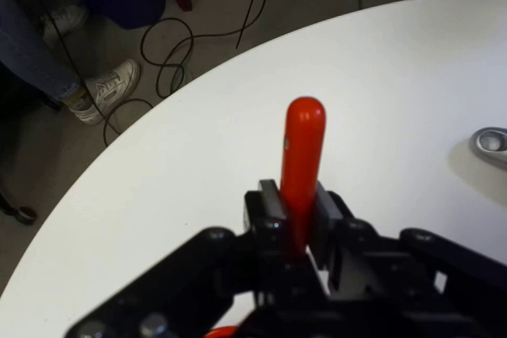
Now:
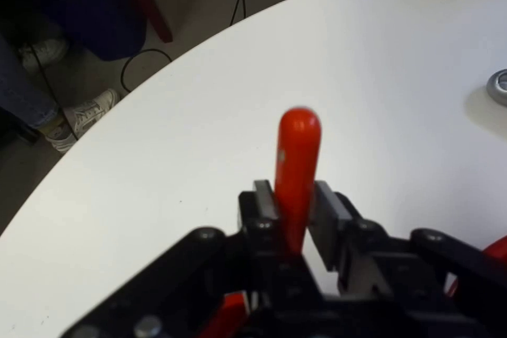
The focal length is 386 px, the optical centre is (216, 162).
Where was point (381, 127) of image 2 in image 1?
[370, 171]
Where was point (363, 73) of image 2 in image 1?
[358, 116]
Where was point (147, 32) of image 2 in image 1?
[167, 2]
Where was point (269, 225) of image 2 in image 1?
on the gripper
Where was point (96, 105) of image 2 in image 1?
[116, 76]
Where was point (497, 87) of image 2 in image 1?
[479, 145]
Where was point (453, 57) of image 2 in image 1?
[443, 107]
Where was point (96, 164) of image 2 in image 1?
[115, 183]
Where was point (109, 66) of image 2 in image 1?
[129, 34]
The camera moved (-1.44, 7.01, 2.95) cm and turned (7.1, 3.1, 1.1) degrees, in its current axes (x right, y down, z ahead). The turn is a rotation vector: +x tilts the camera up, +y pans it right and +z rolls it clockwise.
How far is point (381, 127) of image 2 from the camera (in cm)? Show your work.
Same point in image 1: (370, 171)
Lens distortion: small
Without the rotation = (370, 171) rotated by (-7.1, -3.1, -1.1) degrees = (348, 216)
Disparity in y = 216 − 127 = 89 px
Pixels from centre = 216 − 162 = 54 px
Depth = (focal length × move down − pixels from centre × move ahead) ÷ disparity = (386 × 7.01 − 54 × 2.95) ÷ 89 = (2705.86 − 159.3) ÷ 89 = 2546.56 ÷ 89 = 28.6 cm
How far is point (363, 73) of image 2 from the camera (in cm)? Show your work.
Same point in image 1: (358, 116)
Lens distortion: small
Without the rotation = (358, 116) rotated by (-7.1, -3.1, -1.1) degrees = (333, 162)
Disparity in y = 162 − 73 = 89 px
Pixels from centre = 162 − 162 = 0 px
Depth = (focal length × move down − pixels from centre × move ahead) ÷ disparity = (386 × 7.01 − 0 × 2.95) ÷ 89 = (2705.86 − 0) ÷ 89 = 2705.86 ÷ 89 = 30.4 cm
